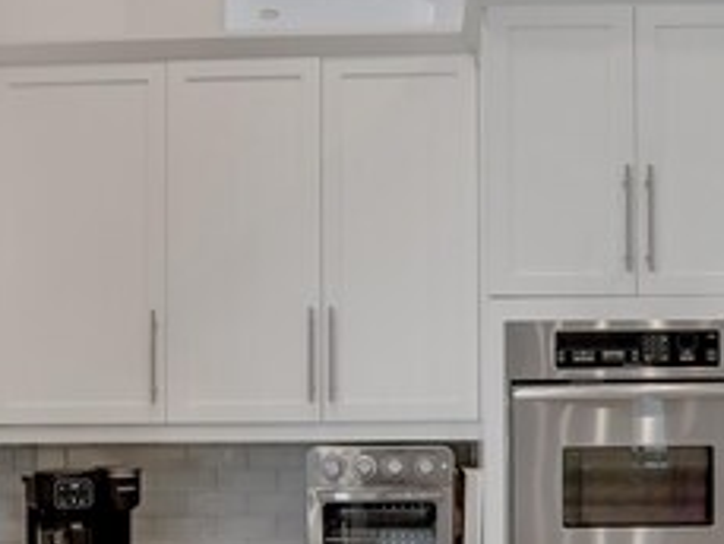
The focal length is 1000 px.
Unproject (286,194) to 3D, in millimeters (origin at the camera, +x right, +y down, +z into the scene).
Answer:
(-215, -211, 2959)

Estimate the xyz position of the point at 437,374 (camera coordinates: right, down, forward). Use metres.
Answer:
(0.22, 0.30, 2.81)

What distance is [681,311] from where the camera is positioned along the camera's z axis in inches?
104

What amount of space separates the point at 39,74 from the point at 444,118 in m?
1.20

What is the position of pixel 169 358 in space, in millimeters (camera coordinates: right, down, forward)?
(-557, 261, 2913)

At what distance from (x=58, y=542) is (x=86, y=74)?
1367 millimetres

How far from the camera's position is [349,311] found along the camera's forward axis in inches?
113

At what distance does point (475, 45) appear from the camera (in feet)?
9.60

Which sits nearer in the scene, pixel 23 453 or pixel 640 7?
pixel 640 7

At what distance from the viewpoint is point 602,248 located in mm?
2691

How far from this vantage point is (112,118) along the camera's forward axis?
10.0ft

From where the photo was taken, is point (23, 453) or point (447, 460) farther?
point (23, 453)

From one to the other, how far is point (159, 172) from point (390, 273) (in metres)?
0.74

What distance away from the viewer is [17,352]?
294cm

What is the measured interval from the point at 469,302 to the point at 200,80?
1015mm

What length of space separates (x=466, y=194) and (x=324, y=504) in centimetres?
97

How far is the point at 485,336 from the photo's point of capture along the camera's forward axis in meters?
2.66

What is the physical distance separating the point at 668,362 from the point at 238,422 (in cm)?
122

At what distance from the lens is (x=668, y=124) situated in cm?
274

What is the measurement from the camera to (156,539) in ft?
10.5
